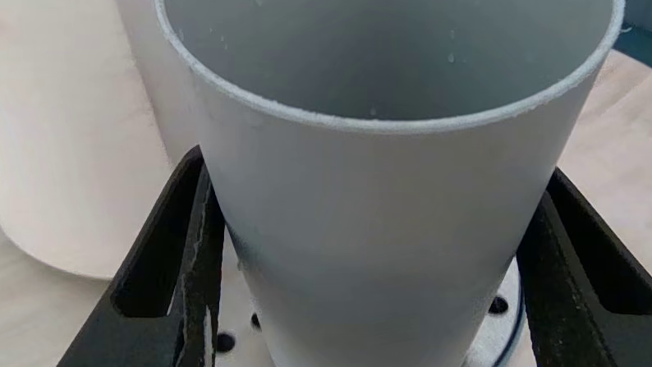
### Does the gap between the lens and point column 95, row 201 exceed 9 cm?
yes

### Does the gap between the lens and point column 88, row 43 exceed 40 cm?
no

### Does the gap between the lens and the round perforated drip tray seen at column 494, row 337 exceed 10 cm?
yes

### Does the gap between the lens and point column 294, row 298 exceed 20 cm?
no

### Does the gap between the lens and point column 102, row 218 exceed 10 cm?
yes

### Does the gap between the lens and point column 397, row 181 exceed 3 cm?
yes

